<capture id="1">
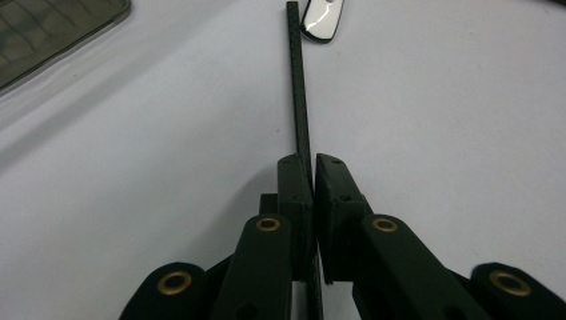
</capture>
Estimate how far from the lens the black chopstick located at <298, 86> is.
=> Around 5.0 in.
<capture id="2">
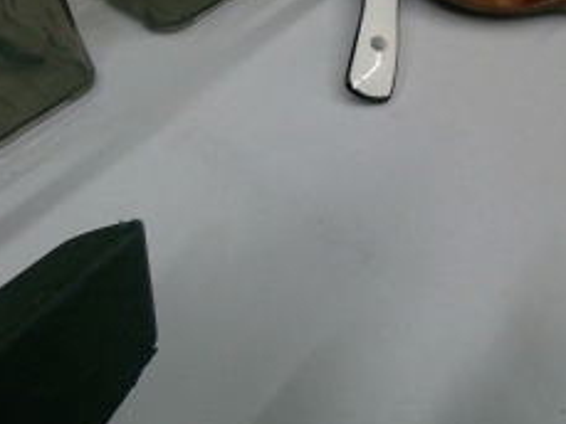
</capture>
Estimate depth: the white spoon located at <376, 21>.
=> About 7.5 in from the camera.
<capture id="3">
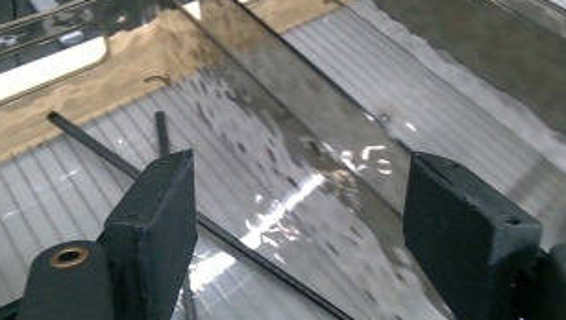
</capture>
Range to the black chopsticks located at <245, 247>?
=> About 8.6 in.
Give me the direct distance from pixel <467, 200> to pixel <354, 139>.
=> Just about 5.2 in.
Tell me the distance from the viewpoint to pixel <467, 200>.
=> Its depth is about 3.1 in.
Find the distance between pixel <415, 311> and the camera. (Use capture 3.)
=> 7.5 in, roughly.
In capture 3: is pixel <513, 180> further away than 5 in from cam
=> yes
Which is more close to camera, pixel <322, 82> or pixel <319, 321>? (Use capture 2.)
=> Pixel <319, 321> is in front.
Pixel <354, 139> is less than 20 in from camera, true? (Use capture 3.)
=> yes
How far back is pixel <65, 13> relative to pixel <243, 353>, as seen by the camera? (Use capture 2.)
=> 1.6 in farther.
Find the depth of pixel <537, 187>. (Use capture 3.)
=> Roughly 11.0 in.
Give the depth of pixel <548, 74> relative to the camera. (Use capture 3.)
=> 11.0 in.
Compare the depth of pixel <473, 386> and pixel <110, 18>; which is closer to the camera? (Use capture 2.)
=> That would be pixel <473, 386>.
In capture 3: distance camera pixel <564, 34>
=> Close to 10.4 in.
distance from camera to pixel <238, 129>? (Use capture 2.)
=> Roughly 7.2 in.
